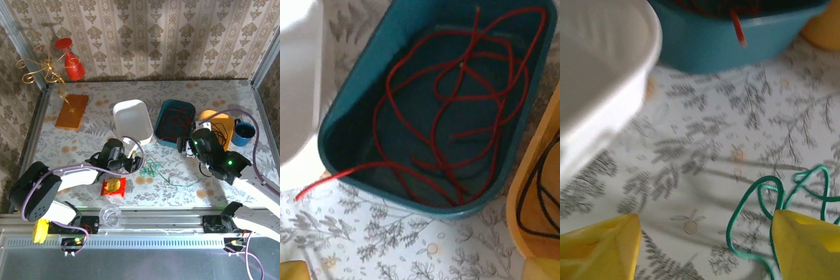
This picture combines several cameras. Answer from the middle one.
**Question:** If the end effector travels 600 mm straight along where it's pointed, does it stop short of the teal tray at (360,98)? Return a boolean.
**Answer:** False

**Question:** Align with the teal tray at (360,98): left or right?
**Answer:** Left.

